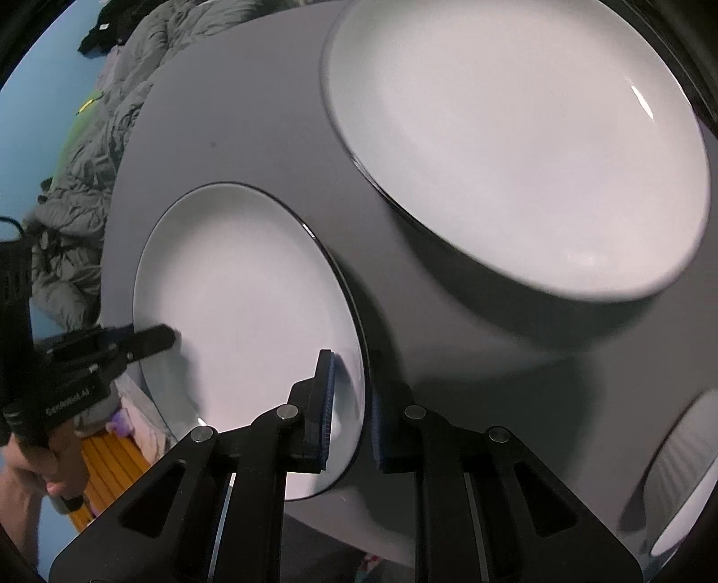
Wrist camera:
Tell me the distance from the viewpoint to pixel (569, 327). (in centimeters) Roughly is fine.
10 centimeters.

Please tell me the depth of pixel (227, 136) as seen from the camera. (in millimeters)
159 millimeters.

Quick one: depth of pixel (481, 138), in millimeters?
98 millimeters.

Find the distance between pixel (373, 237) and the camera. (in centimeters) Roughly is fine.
13 centimeters.

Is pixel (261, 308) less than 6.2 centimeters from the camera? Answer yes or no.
No.

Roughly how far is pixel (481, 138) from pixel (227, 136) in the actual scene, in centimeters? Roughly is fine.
16 centimeters.

